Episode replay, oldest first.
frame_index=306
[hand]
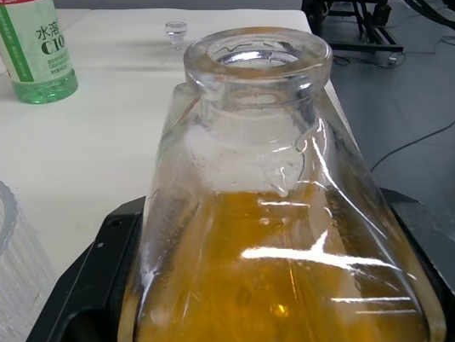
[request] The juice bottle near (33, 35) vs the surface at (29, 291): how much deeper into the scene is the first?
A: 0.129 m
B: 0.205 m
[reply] B
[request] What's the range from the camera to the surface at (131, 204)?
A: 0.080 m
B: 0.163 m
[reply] A
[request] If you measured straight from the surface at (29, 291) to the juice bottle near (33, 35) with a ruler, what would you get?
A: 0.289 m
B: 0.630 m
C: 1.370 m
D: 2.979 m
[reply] A
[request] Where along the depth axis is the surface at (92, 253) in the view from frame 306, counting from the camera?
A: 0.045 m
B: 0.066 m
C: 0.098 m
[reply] B
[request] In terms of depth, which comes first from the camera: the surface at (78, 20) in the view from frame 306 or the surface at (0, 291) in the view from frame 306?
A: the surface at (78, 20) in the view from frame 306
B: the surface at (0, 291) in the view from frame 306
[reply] B
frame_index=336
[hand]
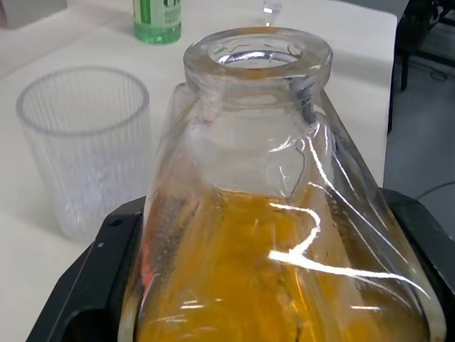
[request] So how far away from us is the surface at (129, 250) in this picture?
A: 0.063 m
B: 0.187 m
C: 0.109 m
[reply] A
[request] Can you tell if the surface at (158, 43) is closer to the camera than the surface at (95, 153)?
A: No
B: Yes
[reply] A
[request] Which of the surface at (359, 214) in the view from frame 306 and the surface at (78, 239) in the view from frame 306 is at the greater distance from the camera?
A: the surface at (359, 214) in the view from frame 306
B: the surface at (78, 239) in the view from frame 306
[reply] B
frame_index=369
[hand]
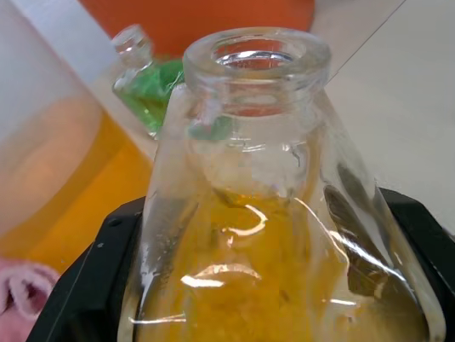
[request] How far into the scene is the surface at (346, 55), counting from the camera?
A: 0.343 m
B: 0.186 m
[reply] A
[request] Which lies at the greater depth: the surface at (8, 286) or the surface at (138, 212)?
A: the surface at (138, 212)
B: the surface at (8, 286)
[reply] B
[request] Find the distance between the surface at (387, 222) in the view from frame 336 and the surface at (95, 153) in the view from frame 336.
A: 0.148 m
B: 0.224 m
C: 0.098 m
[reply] A
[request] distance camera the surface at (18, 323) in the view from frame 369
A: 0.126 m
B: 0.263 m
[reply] B
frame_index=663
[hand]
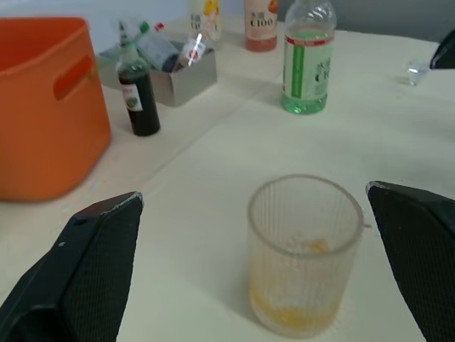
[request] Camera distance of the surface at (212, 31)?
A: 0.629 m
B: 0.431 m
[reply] A
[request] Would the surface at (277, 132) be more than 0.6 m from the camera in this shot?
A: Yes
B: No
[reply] B
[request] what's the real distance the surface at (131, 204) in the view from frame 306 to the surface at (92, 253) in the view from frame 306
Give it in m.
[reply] 0.017 m
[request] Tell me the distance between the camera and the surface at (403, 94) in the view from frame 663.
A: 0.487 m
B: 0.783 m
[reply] A
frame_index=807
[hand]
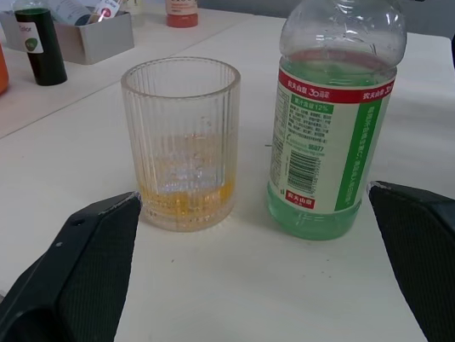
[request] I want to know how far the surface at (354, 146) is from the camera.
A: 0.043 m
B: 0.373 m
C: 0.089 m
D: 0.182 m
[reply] D
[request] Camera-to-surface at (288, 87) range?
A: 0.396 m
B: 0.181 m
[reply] B
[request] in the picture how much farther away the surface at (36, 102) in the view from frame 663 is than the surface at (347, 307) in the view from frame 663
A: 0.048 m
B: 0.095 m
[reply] A
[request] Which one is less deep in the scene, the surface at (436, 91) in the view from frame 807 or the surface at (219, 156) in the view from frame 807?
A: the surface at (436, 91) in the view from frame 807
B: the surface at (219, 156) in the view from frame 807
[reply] B
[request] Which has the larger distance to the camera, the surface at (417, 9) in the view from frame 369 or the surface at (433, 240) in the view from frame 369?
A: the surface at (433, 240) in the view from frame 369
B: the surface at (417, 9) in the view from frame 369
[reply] B
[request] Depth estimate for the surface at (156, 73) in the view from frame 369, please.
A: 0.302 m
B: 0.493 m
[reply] A
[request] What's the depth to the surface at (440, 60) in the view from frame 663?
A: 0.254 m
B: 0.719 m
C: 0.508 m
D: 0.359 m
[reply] A
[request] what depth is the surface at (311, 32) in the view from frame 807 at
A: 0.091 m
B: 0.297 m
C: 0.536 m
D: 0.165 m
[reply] D
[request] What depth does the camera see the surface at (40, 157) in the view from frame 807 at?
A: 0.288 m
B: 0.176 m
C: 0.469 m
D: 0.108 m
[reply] A
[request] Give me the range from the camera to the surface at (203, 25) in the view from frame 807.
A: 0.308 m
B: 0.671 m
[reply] B
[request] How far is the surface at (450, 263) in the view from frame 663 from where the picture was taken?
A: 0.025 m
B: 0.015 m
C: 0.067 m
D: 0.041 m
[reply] C
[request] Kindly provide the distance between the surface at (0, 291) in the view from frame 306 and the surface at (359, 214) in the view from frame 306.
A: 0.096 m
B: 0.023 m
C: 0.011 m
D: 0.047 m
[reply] A
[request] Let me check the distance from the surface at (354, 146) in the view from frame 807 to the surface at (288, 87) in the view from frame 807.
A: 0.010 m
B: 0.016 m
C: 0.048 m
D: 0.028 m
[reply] C
